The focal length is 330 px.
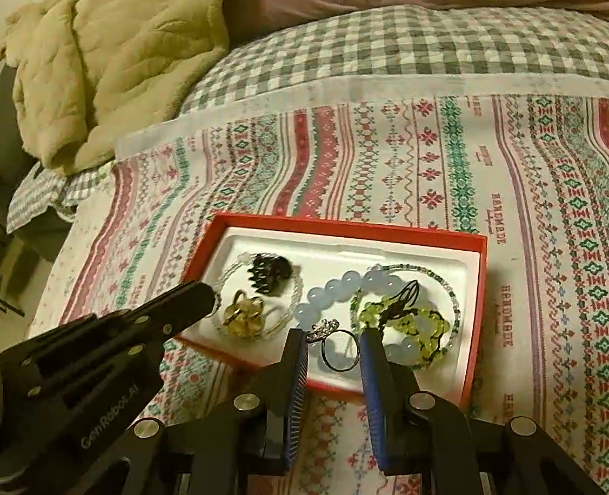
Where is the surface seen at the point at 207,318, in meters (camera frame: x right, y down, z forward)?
(-0.064, 0.046, 0.209)

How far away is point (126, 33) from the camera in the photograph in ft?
1.736

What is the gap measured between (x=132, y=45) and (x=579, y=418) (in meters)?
0.762

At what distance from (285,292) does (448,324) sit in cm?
9.8

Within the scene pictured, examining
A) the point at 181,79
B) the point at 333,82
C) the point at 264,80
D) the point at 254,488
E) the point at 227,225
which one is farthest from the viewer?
the point at 181,79

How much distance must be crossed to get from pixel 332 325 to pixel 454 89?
242 mm

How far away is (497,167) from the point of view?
0.228 m

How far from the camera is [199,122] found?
14.55 inches

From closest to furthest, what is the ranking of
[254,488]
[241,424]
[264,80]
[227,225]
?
[241,424]
[254,488]
[227,225]
[264,80]

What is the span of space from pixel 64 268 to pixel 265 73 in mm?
409

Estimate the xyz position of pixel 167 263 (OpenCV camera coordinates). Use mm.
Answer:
(-131, 15, 298)

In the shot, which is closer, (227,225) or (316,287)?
(316,287)

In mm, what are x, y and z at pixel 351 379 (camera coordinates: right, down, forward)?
(22, 64, 152)

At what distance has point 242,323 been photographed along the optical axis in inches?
7.57

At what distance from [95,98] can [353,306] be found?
2.231 ft

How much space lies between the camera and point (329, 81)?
0.308 m

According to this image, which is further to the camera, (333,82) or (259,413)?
(333,82)

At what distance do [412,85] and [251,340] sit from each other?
0.266m

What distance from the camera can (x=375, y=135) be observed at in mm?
299

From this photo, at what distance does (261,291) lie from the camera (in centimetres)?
20.3

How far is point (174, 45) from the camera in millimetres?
476

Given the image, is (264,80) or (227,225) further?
(264,80)

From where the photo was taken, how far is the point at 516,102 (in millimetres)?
236
